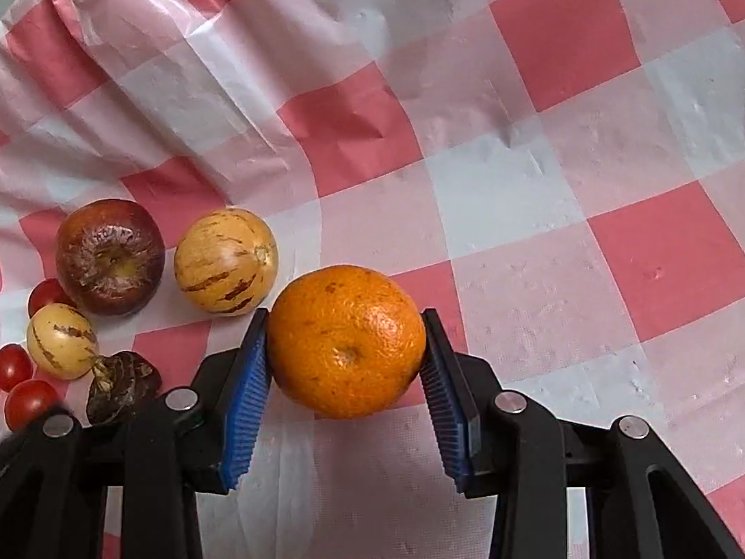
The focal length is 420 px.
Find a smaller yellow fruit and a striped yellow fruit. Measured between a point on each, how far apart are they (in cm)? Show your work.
Smaller yellow fruit: at (63, 340), depth ≈ 18.0 cm
Striped yellow fruit: at (226, 258), depth ≈ 15.9 cm
Gap across the image ≈ 11.4 cm
Depth gap = 18.0 - 15.9 = 2.1 cm
Straight-line distance = √(gap across the image² + depth gap²) = √(11.4² + 2.1²) = 11.6 cm
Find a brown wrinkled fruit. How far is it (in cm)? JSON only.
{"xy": [109, 256], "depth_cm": 18.9}
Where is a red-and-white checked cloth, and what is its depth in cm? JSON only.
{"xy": [548, 51], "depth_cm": 15.4}
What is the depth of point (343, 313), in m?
0.096
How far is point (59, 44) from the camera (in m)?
0.152
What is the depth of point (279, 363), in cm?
9.8
